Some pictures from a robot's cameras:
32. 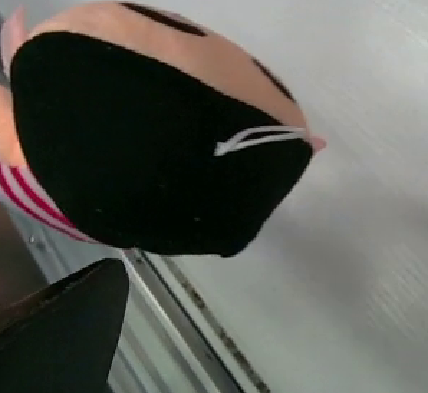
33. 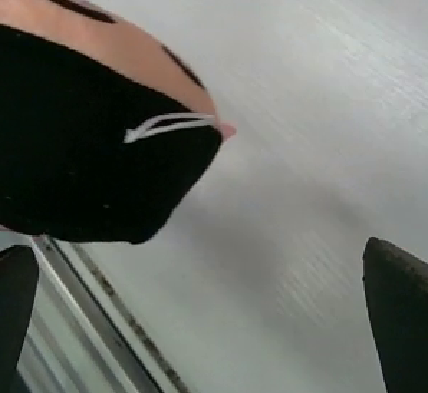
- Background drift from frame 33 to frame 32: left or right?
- Right.
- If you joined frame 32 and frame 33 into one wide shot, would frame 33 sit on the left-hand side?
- No.
